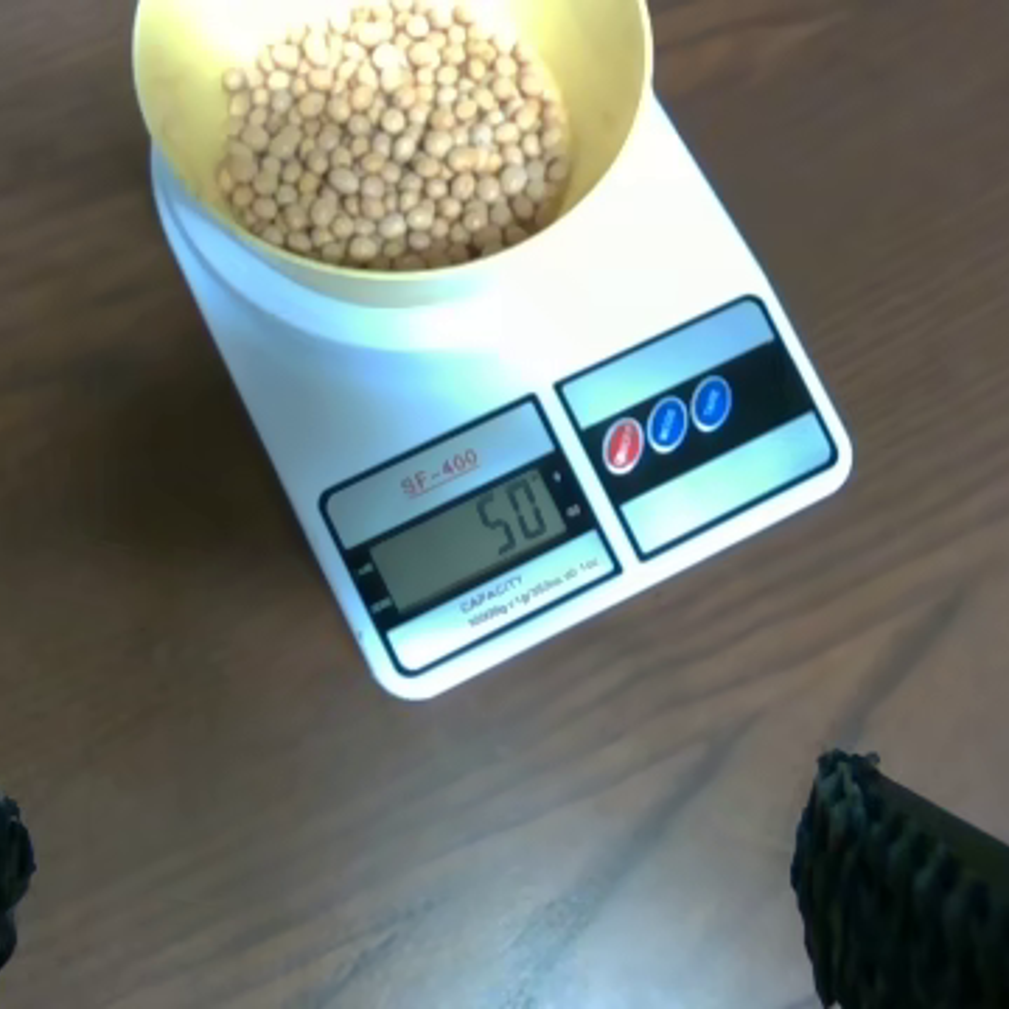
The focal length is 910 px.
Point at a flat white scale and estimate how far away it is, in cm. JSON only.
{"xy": [270, 393], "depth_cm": 25.1}
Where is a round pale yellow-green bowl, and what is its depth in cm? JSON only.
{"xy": [172, 82], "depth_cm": 21.4}
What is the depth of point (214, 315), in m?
0.26
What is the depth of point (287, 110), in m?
0.24
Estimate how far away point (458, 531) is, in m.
0.25
